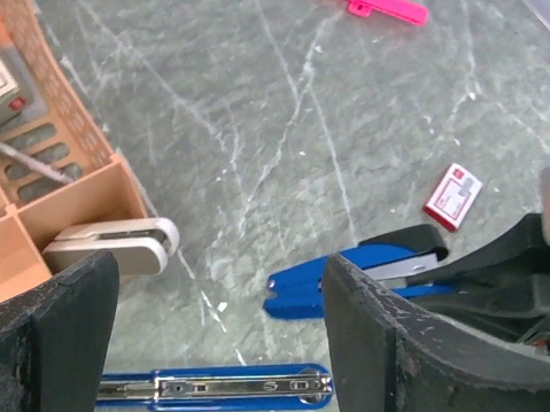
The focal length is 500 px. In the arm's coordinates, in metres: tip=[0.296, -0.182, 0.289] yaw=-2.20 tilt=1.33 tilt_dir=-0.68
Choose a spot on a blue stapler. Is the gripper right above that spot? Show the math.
Blue stapler: at (403, 251)
Spot straight below the gripper: (158, 369)
Offset right in the image ~ 0.176 m
Offset up in the image ~ 0.083 m
Image right, in the arm's axes = (cos(yaw), sin(yaw)) = (cos(-2.20), sin(-2.20)) = (-0.589, -0.808)
Image up, in the arm's axes = (-sin(yaw), cos(yaw)) = (0.808, -0.589)
Move = offset right * image right + offset up * image up = 0.176 * (-0.589, -0.808) + 0.083 * (0.808, -0.589) = (-0.037, -0.191) m
Target = tip + move = (0.296, -0.182) + (-0.037, -0.191) = (0.259, -0.373) m
Length of the move = sqrt((-0.037)**2 + (-0.191)**2) = 0.195 m
Lined up (within 0.02 m)? 0.195 >= 0.02, so no
